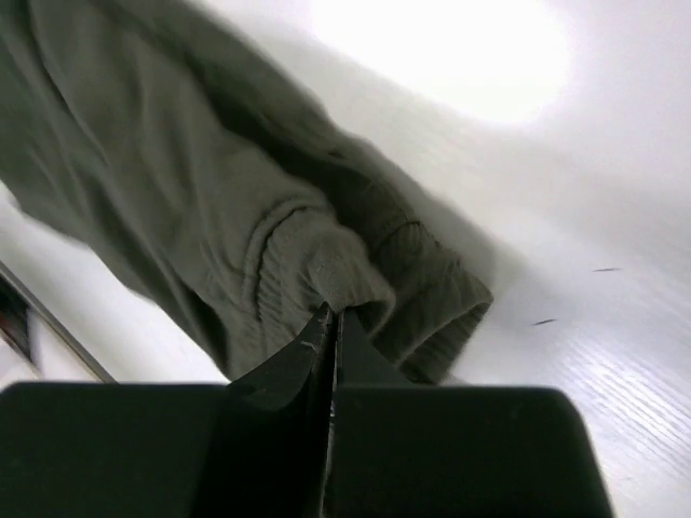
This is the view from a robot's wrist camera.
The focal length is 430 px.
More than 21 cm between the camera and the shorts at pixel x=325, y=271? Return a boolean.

false

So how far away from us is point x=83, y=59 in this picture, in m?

0.257

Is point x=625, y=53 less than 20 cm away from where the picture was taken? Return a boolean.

true

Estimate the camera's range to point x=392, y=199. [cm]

21.1

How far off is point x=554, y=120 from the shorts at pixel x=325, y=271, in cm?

11.0

